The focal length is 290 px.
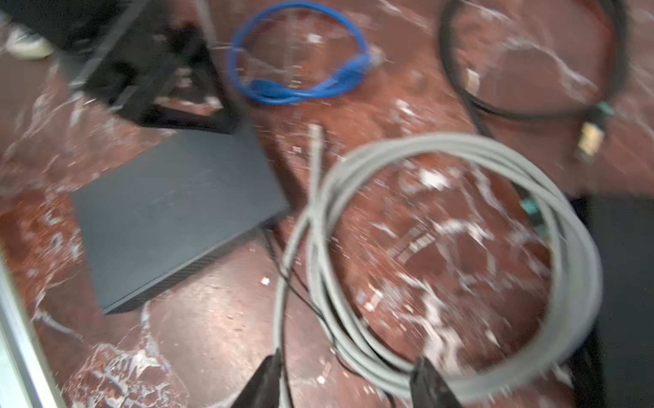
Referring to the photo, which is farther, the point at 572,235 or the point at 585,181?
the point at 585,181

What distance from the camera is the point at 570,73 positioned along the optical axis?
0.780 feet

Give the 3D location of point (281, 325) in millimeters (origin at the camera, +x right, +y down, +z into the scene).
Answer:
(-35, 89, 228)

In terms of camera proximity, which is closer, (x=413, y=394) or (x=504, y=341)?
(x=413, y=394)

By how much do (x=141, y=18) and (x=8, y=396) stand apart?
301mm

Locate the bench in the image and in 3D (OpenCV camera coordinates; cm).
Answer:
(208,345), at (-9.2, 10.4, 23.3)

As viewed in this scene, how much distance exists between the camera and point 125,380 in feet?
0.778

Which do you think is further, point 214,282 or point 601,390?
point 214,282

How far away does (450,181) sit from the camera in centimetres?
23.3

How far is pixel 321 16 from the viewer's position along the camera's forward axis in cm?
28.9

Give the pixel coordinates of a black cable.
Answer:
[608, 34]

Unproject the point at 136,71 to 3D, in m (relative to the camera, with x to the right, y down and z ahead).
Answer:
(-0.102, -0.067, 0.162)

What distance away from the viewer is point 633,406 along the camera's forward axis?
16.2cm

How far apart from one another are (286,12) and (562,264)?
1.053 feet

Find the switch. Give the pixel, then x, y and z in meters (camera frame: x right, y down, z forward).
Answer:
[653, 300], at (0.208, 0.058, 0.173)

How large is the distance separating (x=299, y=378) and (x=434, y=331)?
10.6 cm

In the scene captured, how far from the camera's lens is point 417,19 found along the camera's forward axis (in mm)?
272

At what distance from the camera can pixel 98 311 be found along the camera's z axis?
0.254 metres

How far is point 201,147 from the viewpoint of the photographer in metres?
0.246

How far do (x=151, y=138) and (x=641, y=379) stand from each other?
410mm

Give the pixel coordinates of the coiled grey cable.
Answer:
(443, 143)
